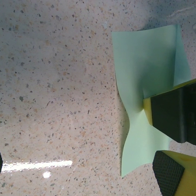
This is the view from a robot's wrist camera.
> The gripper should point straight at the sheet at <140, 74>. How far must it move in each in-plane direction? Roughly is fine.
right: 0.08 metres / up: 0.00 metres
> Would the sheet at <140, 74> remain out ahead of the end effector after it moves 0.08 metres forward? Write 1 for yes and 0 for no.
1
